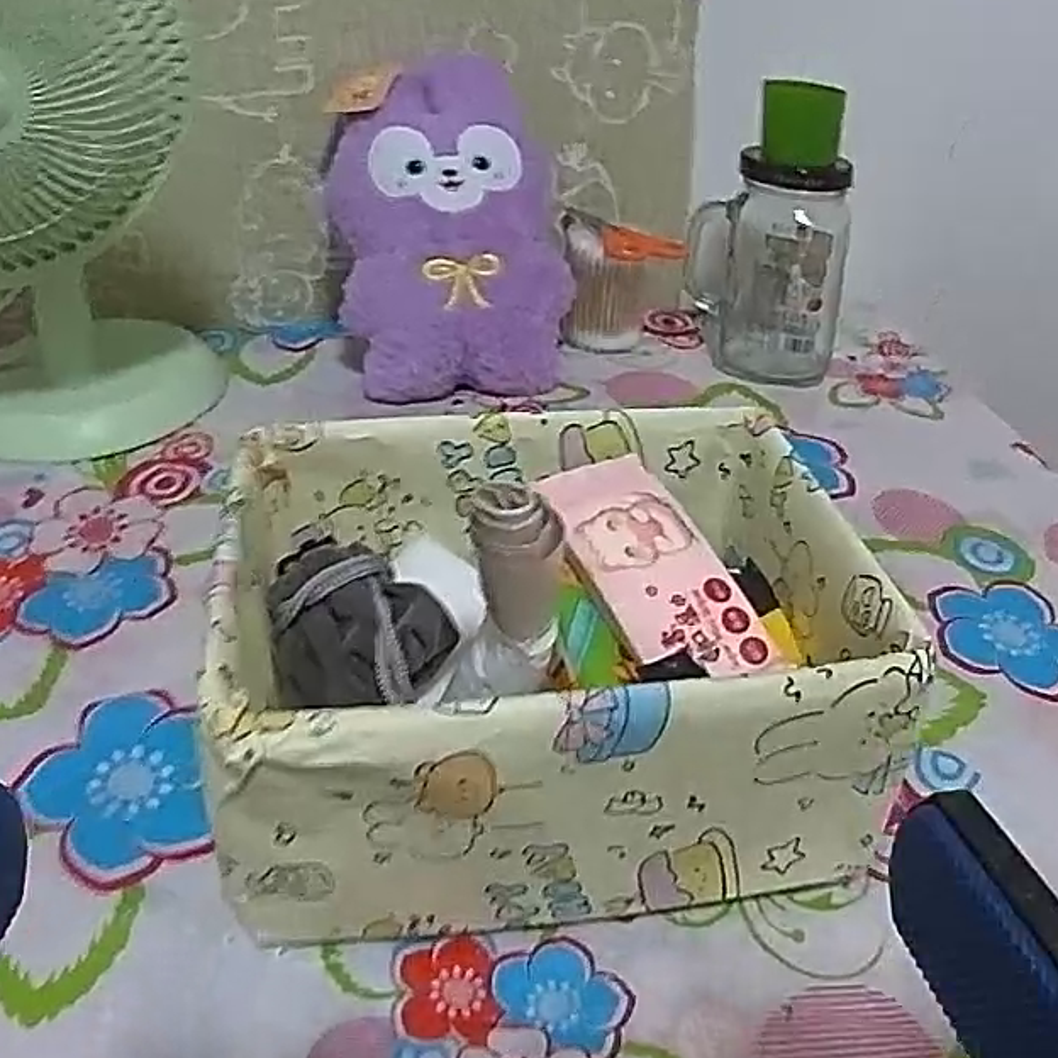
If the pink card stays put, which way does the purple plush toy go to reach it, right or left? Answer: Right.
In the robot's view, is the purple plush toy wider than 20 cm? Answer: No.
Find the fabric box at column 709, row 787 in the image. Is the purple plush toy to the right or left of it? Answer: Left.
If the purple plush toy stays put, does the fabric box at column 709, row 787 need a nudge closer to the camera or farther from the camera to meet it? Answer: Farther.
does moving the pink card to the purple plush toy mean bringing it closer to the camera or farther from the camera? Answer: Farther.
To put the pink card at the fabric box at column 709, row 787, which way in the frame must it move? Answer with up or down. Answer: Down.
